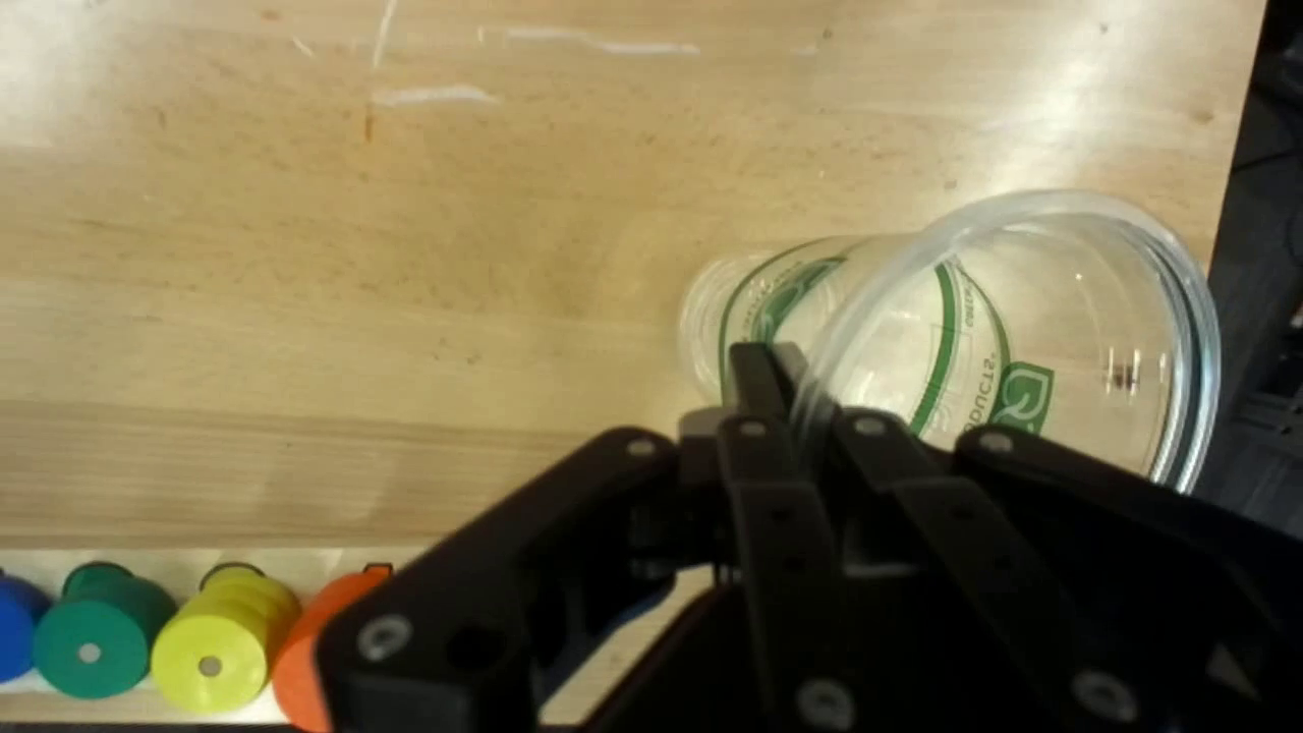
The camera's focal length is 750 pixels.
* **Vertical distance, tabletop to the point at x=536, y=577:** 0.193 metres
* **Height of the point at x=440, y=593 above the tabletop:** 0.198 metres
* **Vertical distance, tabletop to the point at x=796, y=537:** 0.198 metres
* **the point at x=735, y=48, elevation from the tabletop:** 0.000 metres
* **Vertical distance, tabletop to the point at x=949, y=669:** 0.213 metres
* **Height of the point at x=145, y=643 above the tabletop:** 0.033 metres
